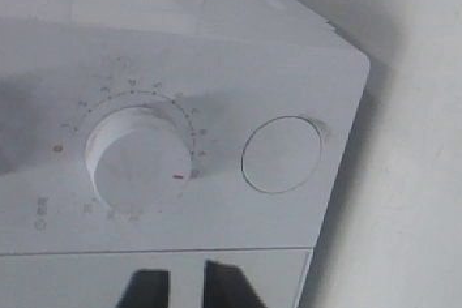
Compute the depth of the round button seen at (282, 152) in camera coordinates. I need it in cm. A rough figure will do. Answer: The camera is 26 cm from the round button seen at (282, 152).
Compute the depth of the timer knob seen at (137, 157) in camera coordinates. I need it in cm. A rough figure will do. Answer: The camera is 23 cm from the timer knob seen at (137, 157).
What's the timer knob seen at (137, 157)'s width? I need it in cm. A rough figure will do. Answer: 3 cm
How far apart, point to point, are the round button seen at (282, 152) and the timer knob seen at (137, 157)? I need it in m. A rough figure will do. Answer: About 0.07 m.
